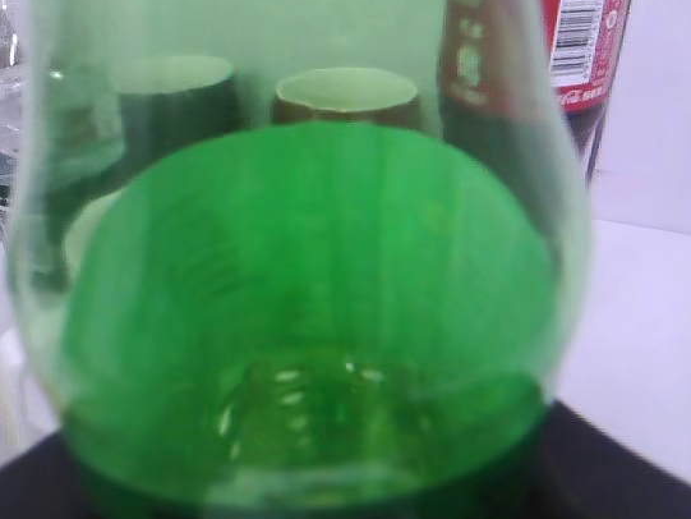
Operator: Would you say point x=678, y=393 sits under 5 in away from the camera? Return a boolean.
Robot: False
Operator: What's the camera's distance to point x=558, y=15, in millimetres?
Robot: ~212 mm.
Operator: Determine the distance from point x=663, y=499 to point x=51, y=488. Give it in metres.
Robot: ~0.065 m.
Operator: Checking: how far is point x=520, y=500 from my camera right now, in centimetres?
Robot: ~7.7 cm.
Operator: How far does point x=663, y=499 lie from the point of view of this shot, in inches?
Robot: ~2.6 in.
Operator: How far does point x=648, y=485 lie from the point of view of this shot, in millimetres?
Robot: ~70 mm.
